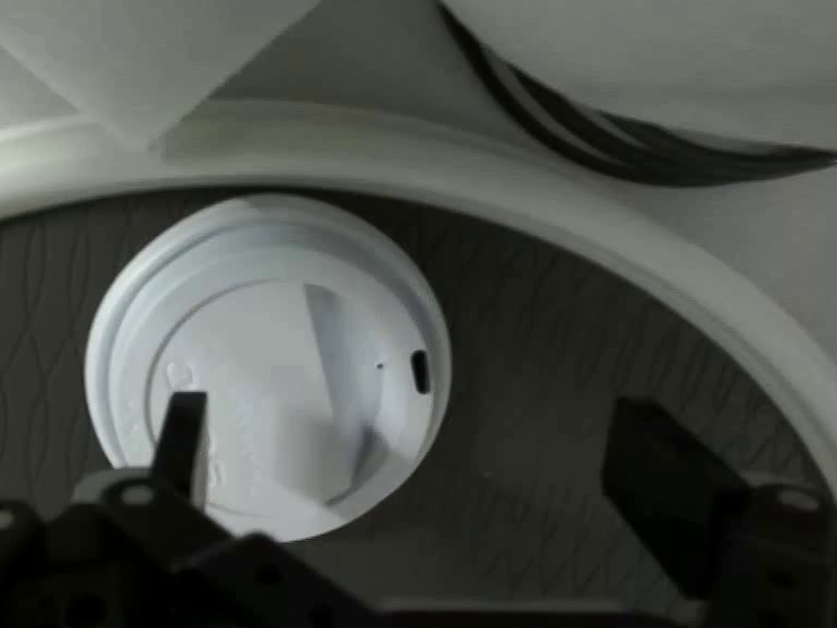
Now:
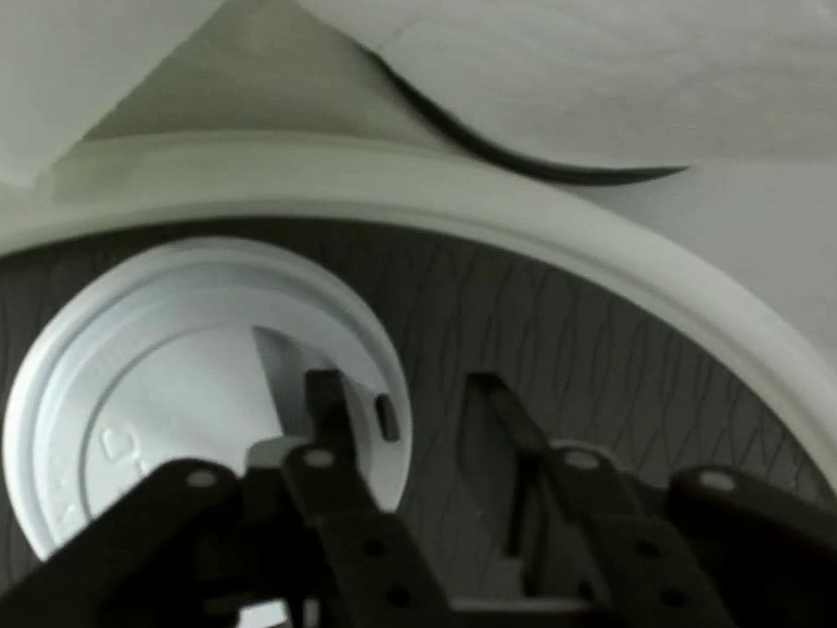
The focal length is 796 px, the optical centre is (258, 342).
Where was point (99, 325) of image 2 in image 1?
[168, 272]
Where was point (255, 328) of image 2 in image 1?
[308, 286]
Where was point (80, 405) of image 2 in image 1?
[151, 338]
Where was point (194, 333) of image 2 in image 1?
[250, 290]
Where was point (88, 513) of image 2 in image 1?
[150, 434]
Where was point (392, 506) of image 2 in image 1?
[406, 462]
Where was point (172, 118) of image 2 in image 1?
[257, 83]
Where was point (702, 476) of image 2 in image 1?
on the gripper
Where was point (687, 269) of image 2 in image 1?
[726, 283]
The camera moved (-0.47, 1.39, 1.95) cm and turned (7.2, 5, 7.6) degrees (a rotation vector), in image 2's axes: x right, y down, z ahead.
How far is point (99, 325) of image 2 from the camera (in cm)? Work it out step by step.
Same point in image 1: (168, 272)
Lens distortion: small
Without the rotation = (168, 272) rotated by (-7.2, -5, -7.6) degrees = (95, 389)
Disparity in y = 389 - 325 = 64 px
Pixels from centre = 389 - 342 = 47 px
Depth = (focal length * move down - pixels from centre * move ahead) / disparity = (796 * 1.39 - 47 * 1.95) / 64 = (1106.44 - 91.65) / 64 = 1014.79 / 64 = 15.9 cm
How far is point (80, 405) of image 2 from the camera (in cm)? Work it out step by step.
Same point in image 1: (151, 338)
Lens distortion: small
Without the rotation = (151, 338) rotated by (-7.2, -5, -7.6) degrees = (85, 458)
Disparity in y = 458 - 405 = 53 px
Pixels from centre = 458 - 342 = 116 px
Depth = (focal length * move down - pixels from centre * move ahead) / disparity = (796 * 1.39 - 116 * 1.95) / 53 = (1106.44 - 226.2) / 53 = 880.24 / 53 = 16.6 cm
